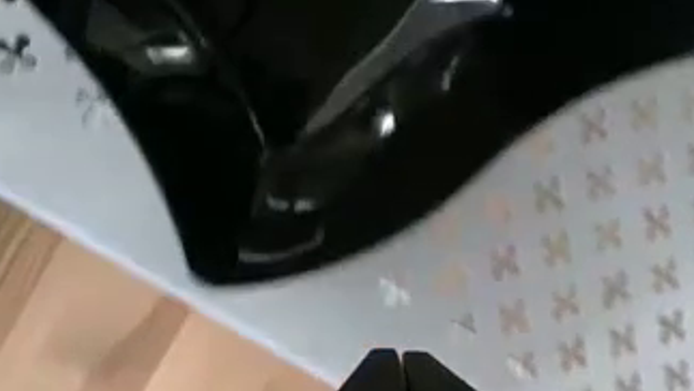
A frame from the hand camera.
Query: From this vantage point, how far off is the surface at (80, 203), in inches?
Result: 4.8
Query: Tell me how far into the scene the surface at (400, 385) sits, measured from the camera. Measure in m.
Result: 0.089
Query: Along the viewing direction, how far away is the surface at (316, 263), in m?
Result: 0.126
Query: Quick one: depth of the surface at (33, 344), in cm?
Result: 26.8
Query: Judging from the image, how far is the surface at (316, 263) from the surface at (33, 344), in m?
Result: 0.190
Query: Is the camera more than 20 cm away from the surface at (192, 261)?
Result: No
